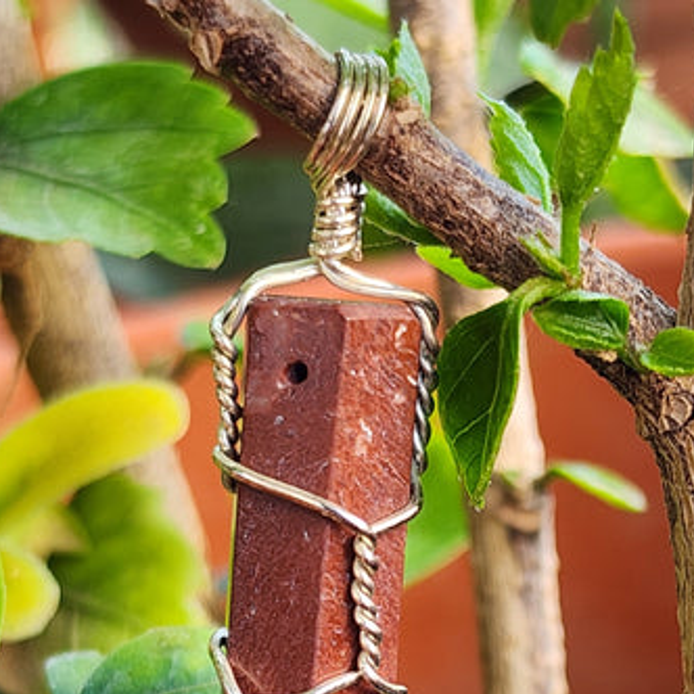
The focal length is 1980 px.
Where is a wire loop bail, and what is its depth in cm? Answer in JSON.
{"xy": [345, 155], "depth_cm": 11.4}
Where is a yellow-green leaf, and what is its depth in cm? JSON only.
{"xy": [72, 448], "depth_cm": 16.3}
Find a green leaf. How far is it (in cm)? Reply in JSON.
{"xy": [97, 164], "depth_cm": 14.5}
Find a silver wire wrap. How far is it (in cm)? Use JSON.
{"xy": [228, 320], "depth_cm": 11.9}
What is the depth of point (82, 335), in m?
0.174
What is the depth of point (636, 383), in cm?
12.0
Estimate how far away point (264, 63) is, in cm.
11.2
